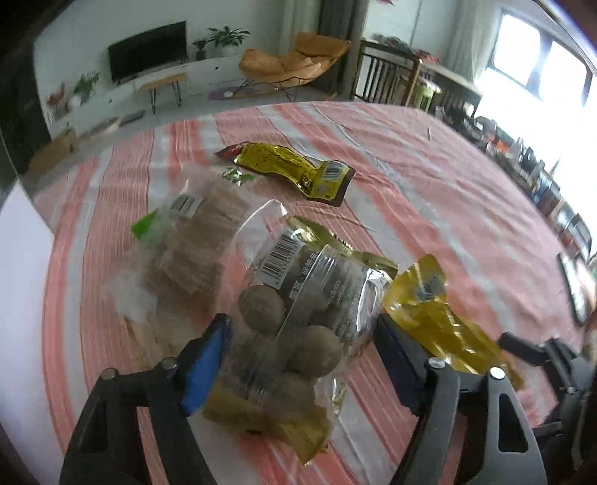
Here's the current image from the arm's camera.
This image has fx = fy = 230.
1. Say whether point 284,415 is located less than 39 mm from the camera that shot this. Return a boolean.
False
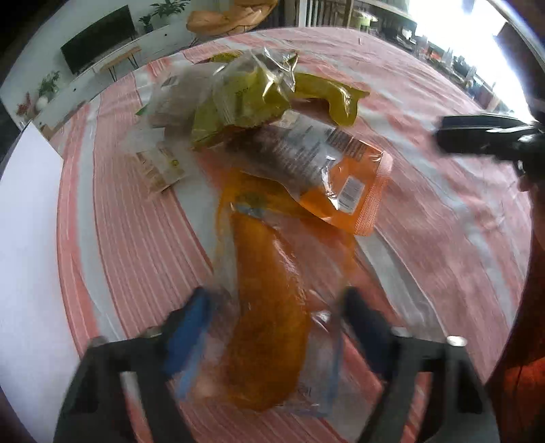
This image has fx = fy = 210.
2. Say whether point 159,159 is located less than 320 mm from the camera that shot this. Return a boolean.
True
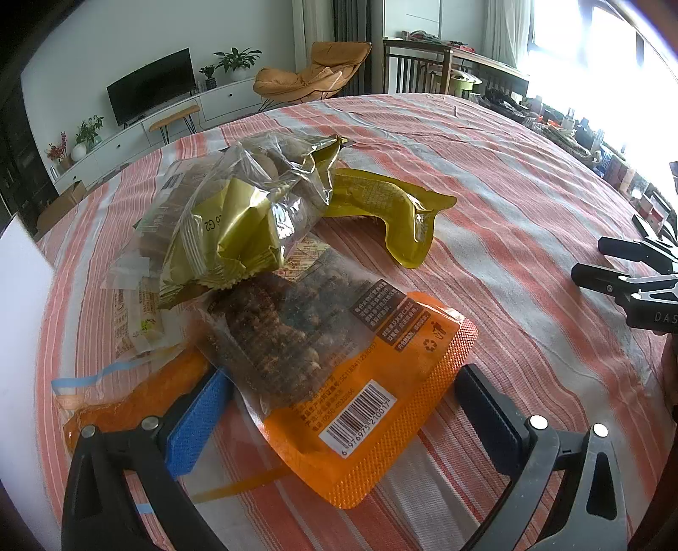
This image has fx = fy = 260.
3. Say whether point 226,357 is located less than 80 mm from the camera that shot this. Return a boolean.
False
